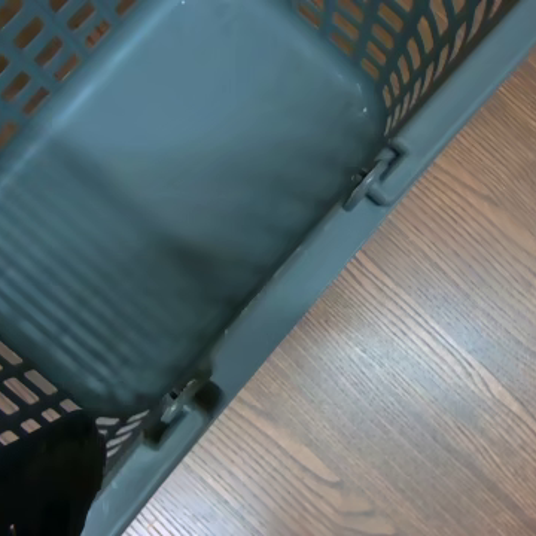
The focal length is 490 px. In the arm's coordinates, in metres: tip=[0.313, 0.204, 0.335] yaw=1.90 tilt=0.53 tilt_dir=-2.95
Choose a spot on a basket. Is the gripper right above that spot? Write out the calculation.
Basket: pixel (145, 158)
Going straight down, the gripper lands at: (306, 333)
Gap right in the image ≈ -0.147 m
Gap up in the image ≈ 0.155 m
Image right, in the arm's axes = (cos(yaw), sin(yaw)) = (cos(1.90), sin(1.90)) = (-0.323, 0.946)
Image up, in the arm's axes = (-sin(yaw), cos(yaw)) = (-0.946, -0.323)
Move = gap right × image right + gap up × image up = -0.147 × (-0.323, 0.946) + 0.155 × (-0.946, -0.323) = (-0.099, -0.189) m
Target = tip + move = (0.313, 0.204) + (-0.099, -0.189) = (0.214, 0.015) m
Length of the move = √((-0.099)² + (-0.189)²) = 0.213 m
Lined up (within 0.02 m)? 0.213 ≥ 0.02, so no
